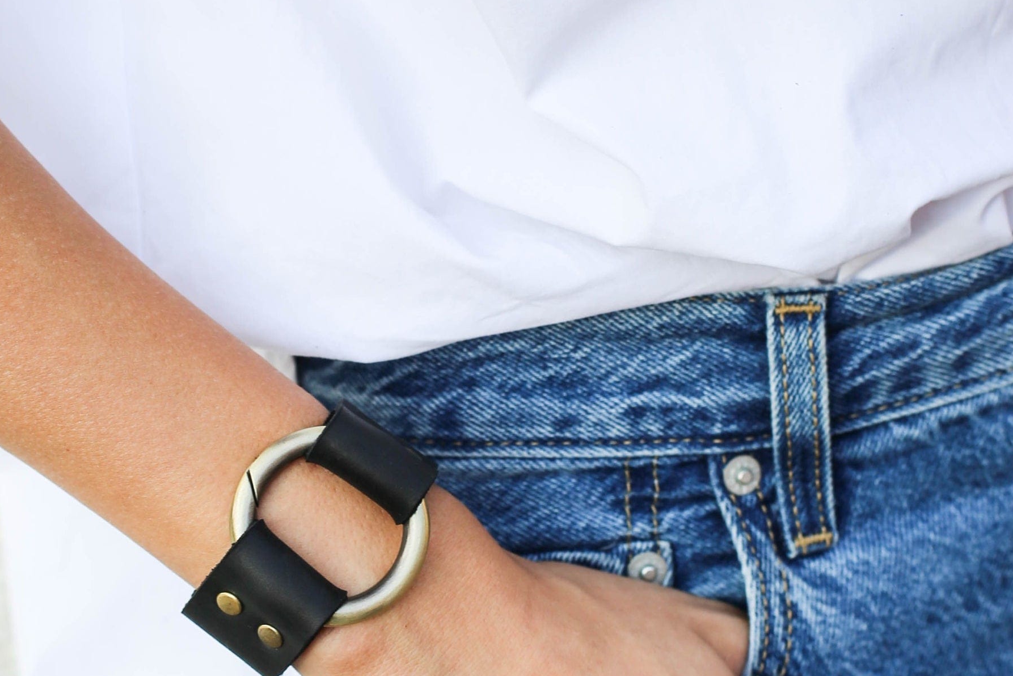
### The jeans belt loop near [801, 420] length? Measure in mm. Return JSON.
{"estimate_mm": 61}

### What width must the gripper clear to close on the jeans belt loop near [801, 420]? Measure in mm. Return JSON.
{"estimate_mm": 13}

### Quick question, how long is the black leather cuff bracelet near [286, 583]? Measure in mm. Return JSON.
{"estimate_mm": 57}

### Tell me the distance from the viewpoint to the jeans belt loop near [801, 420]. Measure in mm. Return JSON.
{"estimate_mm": 460}

